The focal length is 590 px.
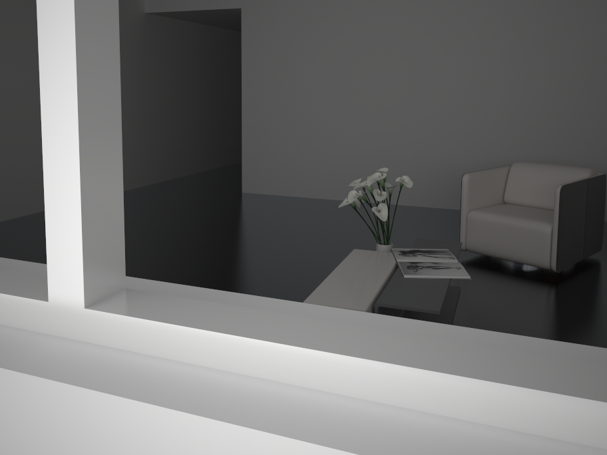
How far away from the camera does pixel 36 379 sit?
1565 millimetres

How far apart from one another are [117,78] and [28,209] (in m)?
5.55

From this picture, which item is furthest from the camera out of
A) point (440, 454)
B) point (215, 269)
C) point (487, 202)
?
point (487, 202)

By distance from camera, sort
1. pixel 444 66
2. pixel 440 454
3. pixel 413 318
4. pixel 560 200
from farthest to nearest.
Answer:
pixel 444 66, pixel 560 200, pixel 413 318, pixel 440 454

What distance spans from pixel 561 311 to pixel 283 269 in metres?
1.84

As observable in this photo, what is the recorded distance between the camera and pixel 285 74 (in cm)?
678

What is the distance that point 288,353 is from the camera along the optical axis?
2.95 ft

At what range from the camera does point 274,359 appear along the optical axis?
911 mm

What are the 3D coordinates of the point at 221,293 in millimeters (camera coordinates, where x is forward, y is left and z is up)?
(1286, 175, -138)

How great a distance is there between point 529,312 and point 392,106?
3404 millimetres

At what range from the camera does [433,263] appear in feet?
11.0

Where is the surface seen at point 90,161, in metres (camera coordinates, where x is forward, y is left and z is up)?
(0.99, 0.36, 0.11)

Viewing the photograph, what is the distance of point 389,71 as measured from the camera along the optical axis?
6330 mm

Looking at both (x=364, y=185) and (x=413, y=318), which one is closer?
(x=413, y=318)

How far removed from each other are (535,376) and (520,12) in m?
5.77

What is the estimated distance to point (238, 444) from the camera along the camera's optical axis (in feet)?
4.49

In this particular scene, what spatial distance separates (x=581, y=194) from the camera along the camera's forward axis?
421 centimetres

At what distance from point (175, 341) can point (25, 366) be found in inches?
9.2

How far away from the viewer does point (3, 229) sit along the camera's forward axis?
213 inches

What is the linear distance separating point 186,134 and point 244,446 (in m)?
7.57

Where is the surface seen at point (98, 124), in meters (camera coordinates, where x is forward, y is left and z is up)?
(1.00, 0.36, 0.18)

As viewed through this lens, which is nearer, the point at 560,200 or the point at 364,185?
the point at 364,185

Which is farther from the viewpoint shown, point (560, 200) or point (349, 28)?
point (349, 28)
